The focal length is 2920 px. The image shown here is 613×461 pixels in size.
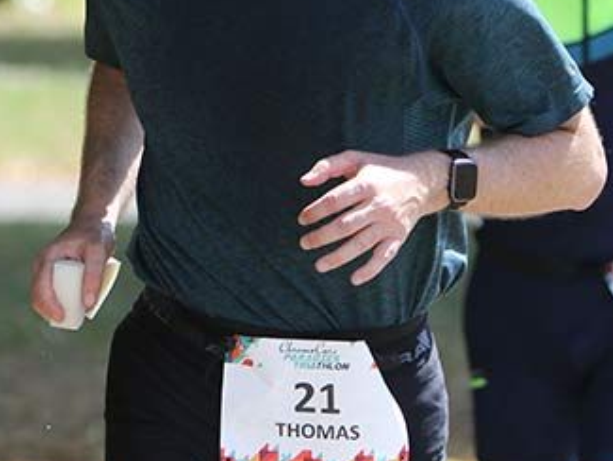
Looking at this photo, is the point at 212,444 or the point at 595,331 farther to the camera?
the point at 595,331

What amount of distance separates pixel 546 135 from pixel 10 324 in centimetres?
771

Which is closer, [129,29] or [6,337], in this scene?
[129,29]

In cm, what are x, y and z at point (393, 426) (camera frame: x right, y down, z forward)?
(13, 29, 428)

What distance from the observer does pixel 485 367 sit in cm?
580

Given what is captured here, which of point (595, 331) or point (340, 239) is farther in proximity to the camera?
point (595, 331)

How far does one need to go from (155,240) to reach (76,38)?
23.1 meters

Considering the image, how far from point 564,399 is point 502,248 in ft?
1.06

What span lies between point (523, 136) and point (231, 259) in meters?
0.47

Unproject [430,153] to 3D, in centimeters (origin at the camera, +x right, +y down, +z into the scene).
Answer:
(18, -11, 419)

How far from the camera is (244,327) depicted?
14.0 ft

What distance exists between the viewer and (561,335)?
5726 mm

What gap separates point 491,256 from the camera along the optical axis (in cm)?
587

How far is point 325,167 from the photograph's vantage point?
13.1ft

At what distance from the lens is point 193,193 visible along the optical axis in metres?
4.27

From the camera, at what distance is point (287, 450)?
425 cm

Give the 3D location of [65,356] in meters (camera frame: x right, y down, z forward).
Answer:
(-0.92, 0.48, 11.24)

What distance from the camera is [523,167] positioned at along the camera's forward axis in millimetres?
4273

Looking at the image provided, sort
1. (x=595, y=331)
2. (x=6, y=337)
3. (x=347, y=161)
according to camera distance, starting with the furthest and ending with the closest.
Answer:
1. (x=6, y=337)
2. (x=595, y=331)
3. (x=347, y=161)

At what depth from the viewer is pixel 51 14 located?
29.6 metres

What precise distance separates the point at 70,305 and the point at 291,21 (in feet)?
1.85

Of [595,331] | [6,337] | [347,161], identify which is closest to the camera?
[347,161]

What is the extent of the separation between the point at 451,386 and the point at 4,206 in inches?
234
